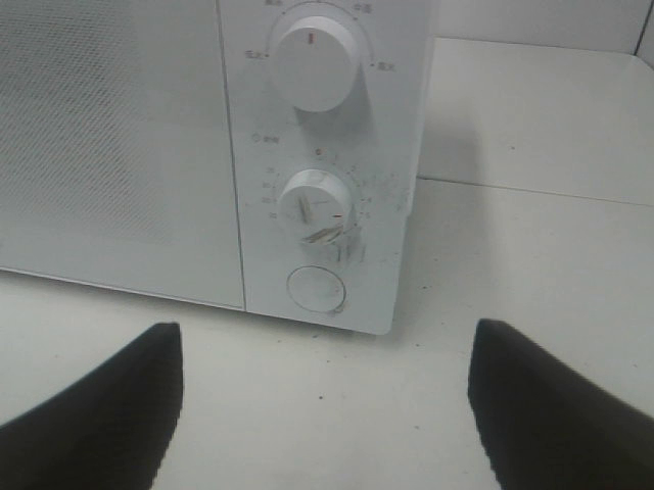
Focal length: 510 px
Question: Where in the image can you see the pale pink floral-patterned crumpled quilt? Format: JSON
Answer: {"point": null}

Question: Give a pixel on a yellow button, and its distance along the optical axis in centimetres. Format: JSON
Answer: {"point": null, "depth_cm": null}

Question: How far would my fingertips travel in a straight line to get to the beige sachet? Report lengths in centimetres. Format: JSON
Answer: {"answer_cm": null}

